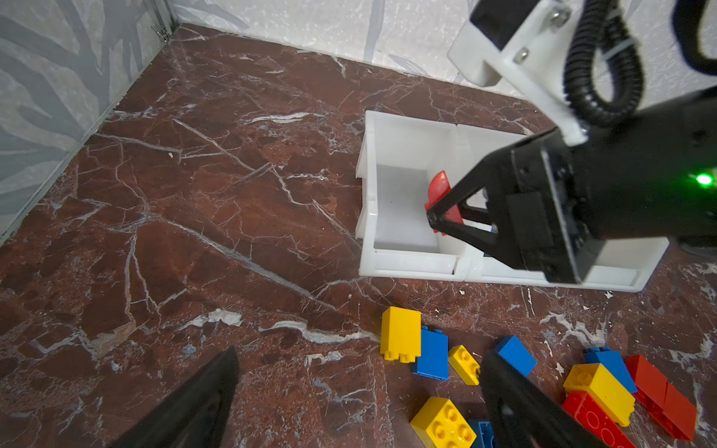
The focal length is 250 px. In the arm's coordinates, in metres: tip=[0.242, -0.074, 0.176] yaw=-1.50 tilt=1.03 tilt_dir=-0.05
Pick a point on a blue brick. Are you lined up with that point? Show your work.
Blue brick: pixel (429, 366)
Where the gripper would land if lowered vertically: (321, 377)
Error right in the image ≈ 0.103 m
Error up in the image ≈ 0.010 m
Image right, in the arm's axes = (cos(yaw), sin(yaw)) = (cos(-1.50), sin(-1.50)) = (0.071, -0.997)
Image up, in the arm's axes = (-sin(yaw), cos(yaw)) = (0.997, 0.071)
Move = error right · image right + error up · image up = 0.103 · (0.071, -0.997) + 0.010 · (0.997, 0.071) = (0.017, -0.102) m
Goal = tip + move = (0.242, -0.074) + (0.017, -0.102) = (0.259, -0.176) m
Distance to move = √(0.017² + (-0.102)²) = 0.103 m
Lined up (within 0.02 m)? 0.103 ≥ 0.02, so no
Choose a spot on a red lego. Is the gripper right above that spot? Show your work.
Red lego: pixel (581, 406)
Where the gripper would land if lowered vertically: (321, 377)
Error right in the image ≈ 0.254 m
Error up in the image ≈ -0.022 m
Image right, in the arm's axes = (cos(yaw), sin(yaw)) = (cos(-1.50), sin(-1.50)) = (0.071, -0.997)
Image up, in the arm's axes = (-sin(yaw), cos(yaw)) = (0.997, 0.071)
Move = error right · image right + error up · image up = 0.254 · (0.071, -0.997) + (-0.022) · (0.997, 0.071) = (-0.004, -0.255) m
Goal = tip + move = (0.242, -0.074) + (-0.004, -0.255) = (0.238, -0.329) m
Distance to move = √((-0.004)² + (-0.255)²) = 0.255 m
Lined up (within 0.02 m)? 0.255 ≥ 0.02, so no
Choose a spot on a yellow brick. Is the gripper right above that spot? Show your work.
Yellow brick: pixel (591, 378)
Where the gripper would land if lowered vertically: (321, 377)
Error right in the image ≈ 0.271 m
Error up in the image ≈ 0.000 m
Image right, in the arm's axes = (cos(yaw), sin(yaw)) = (cos(-1.50), sin(-1.50)) = (0.071, -0.997)
Image up, in the arm's axes = (-sin(yaw), cos(yaw)) = (0.997, 0.071)
Move = error right · image right + error up · image up = 0.271 · (0.071, -0.997) + 0.000 · (0.997, 0.071) = (0.019, -0.270) m
Goal = tip + move = (0.242, -0.074) + (0.019, -0.270) = (0.261, -0.344) m
Distance to move = √(0.019² + (-0.270)²) = 0.271 m
Lined up (within 0.02 m)? 0.271 ≥ 0.02, so no
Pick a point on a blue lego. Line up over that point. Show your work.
Blue lego: pixel (511, 349)
Where the gripper would land if lowered vertically: (321, 377)
Error right in the image ≈ 0.199 m
Error up in the image ≈ 0.025 m
Image right, in the arm's axes = (cos(yaw), sin(yaw)) = (cos(-1.50), sin(-1.50)) = (0.071, -0.997)
Image up, in the arm's axes = (-sin(yaw), cos(yaw)) = (0.997, 0.071)
Move = error right · image right + error up · image up = 0.199 · (0.071, -0.997) + 0.025 · (0.997, 0.071) = (0.039, -0.197) m
Goal = tip + move = (0.242, -0.074) + (0.039, -0.197) = (0.281, -0.271) m
Distance to move = √(0.039² + (-0.197)²) = 0.201 m
Lined up already (within 0.02 m)? 0.201 ≥ 0.02, so no
